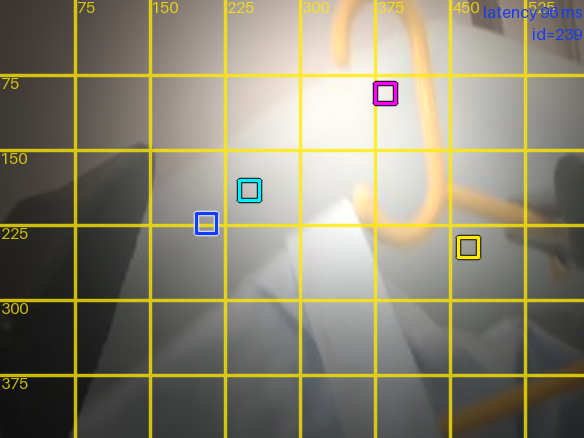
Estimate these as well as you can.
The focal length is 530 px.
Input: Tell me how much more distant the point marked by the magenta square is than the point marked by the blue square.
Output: around 12.5 centimetres
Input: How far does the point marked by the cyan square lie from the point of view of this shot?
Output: around 68.3 centimetres
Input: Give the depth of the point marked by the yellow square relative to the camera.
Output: around 83.2 centimetres
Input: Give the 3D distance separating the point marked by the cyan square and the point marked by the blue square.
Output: around 6.5 centimetres
